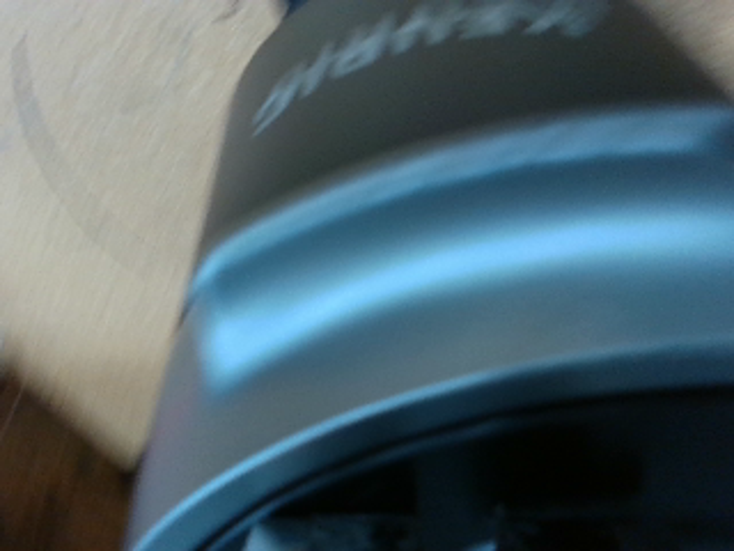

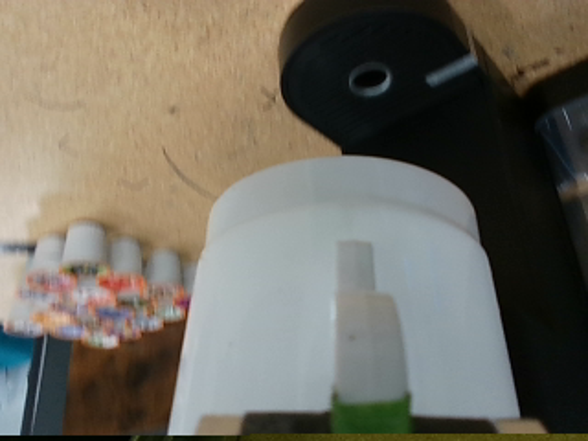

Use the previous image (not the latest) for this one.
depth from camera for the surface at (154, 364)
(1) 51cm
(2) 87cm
1
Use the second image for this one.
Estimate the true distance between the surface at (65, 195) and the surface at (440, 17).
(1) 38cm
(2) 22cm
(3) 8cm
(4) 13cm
1
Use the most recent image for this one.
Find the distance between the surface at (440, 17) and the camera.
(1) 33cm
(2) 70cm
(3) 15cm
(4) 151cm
1
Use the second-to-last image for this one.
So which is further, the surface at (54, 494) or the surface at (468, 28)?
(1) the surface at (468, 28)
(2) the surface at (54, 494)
2
